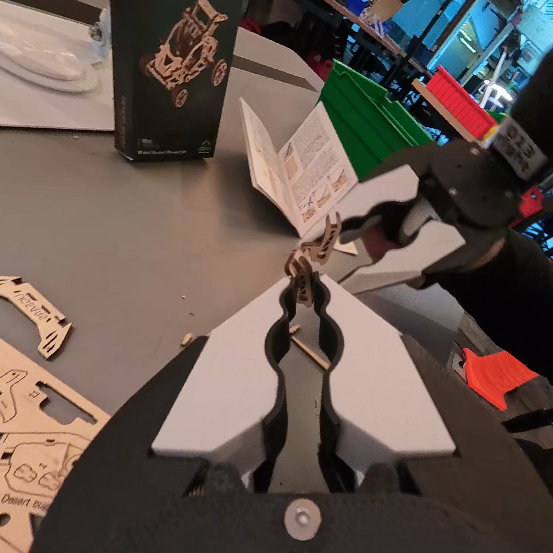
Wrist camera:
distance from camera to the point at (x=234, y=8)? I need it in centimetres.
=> Roughly 27.6 centimetres.
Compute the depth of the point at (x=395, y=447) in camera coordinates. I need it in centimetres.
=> Maybe 5.8 centimetres.
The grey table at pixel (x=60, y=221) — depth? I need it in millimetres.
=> That's 220 millimetres.
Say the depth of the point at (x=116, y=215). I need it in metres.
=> I'd estimate 0.246 metres.
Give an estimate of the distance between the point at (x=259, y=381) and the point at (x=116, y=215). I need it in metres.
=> Close to 0.215 metres.
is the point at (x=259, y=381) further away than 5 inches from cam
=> no
